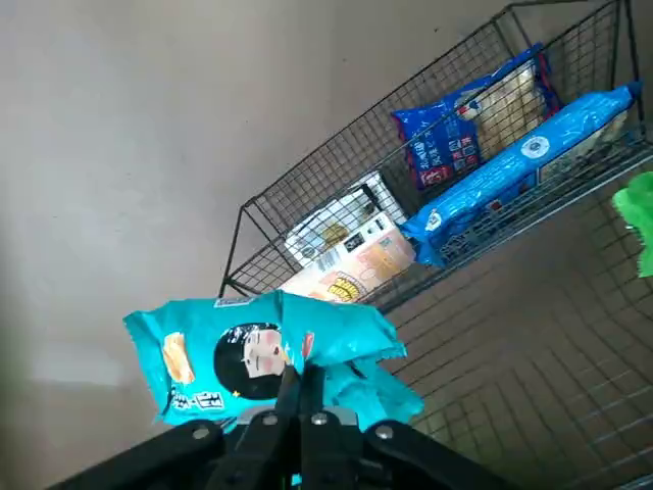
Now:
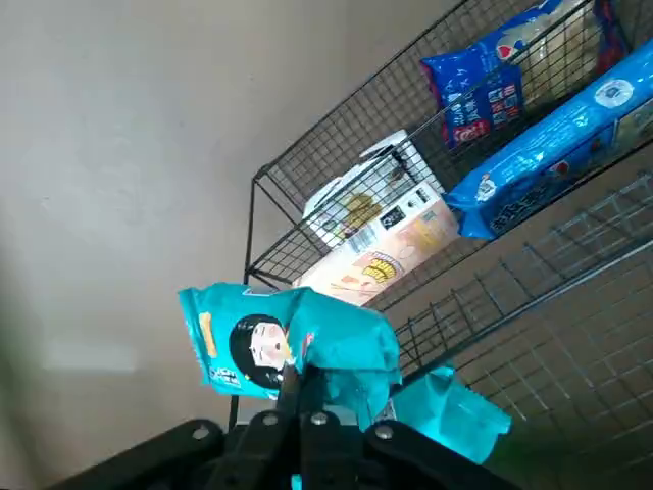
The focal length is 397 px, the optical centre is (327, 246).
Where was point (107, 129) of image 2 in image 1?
[115, 157]
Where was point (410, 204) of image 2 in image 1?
[370, 231]
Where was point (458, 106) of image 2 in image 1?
[423, 153]
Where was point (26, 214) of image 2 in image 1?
[33, 229]
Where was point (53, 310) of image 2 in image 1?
[46, 321]
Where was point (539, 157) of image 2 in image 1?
[477, 196]
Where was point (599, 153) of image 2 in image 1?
[526, 195]
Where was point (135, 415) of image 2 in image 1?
[113, 431]
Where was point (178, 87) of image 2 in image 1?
[181, 124]
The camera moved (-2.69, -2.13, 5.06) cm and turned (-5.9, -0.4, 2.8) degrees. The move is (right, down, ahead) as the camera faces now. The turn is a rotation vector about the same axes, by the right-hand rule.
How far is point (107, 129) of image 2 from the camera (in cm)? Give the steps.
Same point in image 1: (115, 157)
Lens distortion: small
With the camera's turn undone = (115, 157) rotated by (5.9, 0.4, -2.8) degrees = (108, 124)
Shift in y = 124 - 129 = -5 px, too small to triangulate
Estimated depth: about 51.3 cm
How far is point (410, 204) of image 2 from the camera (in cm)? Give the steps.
Same point in image 1: (370, 231)
Lens distortion: small
With the camera's turn undone = (370, 231) rotated by (5.9, 0.4, -2.8) degrees = (371, 188)
Shift in x = 371 - 410 = -39 px
Pixels from centre = 371 - 327 = 44 px
Depth = (focal length * move right - pixels from centre * move ahead) / shift = (397 * (-2.69) - 44 * 5.06) / (-39) = (-1067.93 - 222.64) / (-39) = -1290.57 / (-39) = 33.1 cm
